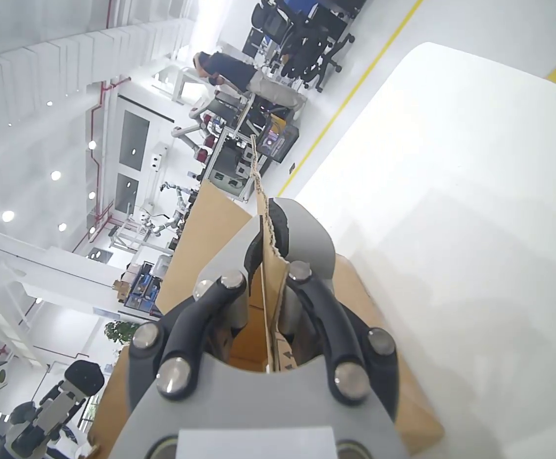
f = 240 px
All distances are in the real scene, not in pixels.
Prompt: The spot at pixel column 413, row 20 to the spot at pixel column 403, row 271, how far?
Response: ~216.9 cm

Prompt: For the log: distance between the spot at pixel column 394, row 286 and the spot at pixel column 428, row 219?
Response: ~8.9 cm

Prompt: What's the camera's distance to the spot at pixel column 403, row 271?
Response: ~28.5 cm

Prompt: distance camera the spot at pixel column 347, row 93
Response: ~214.0 cm

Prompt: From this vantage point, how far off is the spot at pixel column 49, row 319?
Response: ~464.2 cm

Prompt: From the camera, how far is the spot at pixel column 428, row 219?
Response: ~27.8 cm

